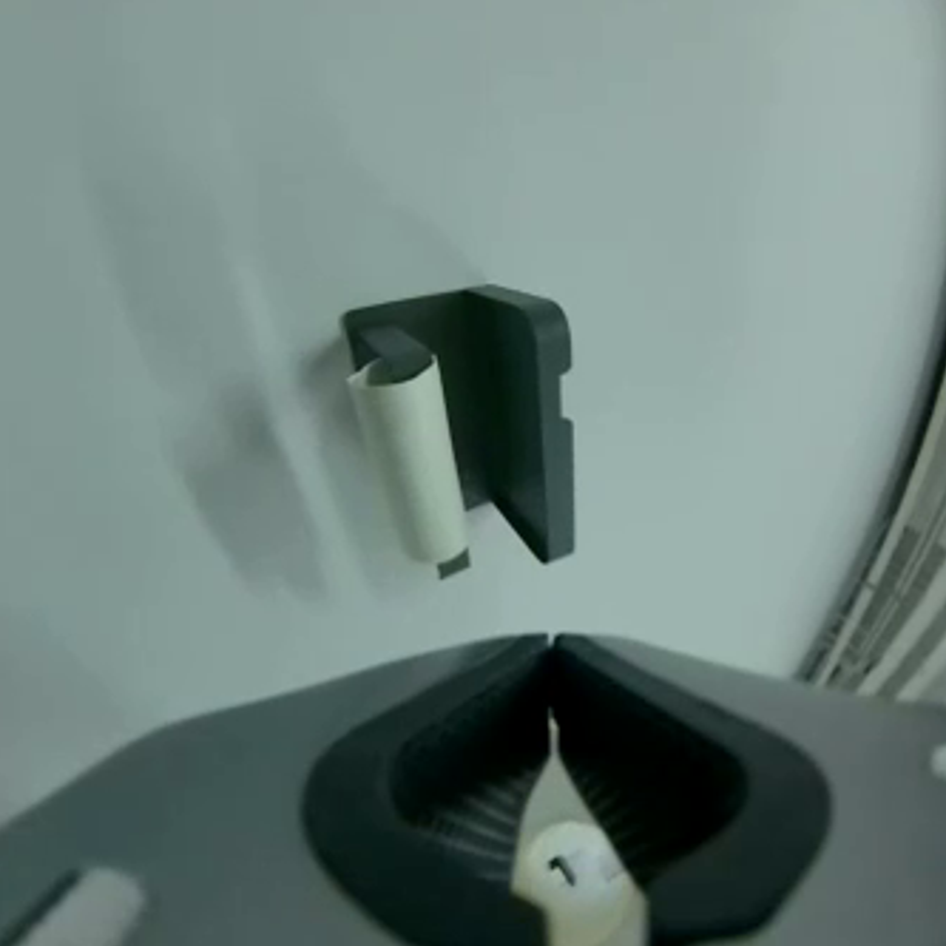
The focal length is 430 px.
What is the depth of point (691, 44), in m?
0.242
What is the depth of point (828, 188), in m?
0.338
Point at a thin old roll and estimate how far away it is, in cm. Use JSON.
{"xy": [413, 455], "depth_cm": 18.5}
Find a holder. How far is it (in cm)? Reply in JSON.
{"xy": [515, 419], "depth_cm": 25.0}
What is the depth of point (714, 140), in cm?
27.8
